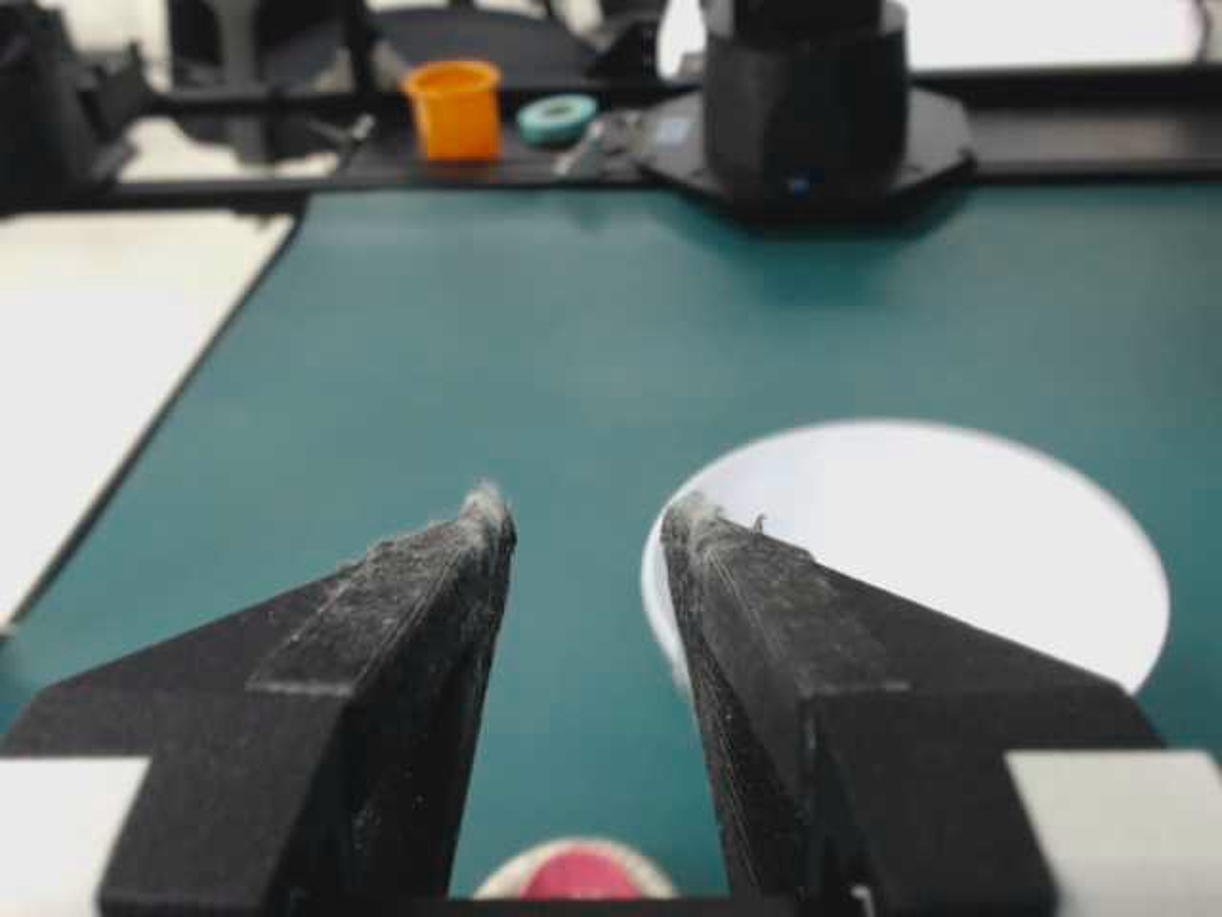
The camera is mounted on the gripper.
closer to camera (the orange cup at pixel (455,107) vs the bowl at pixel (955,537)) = bowl
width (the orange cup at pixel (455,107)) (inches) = 2.3
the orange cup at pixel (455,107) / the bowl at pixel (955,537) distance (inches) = 20.1
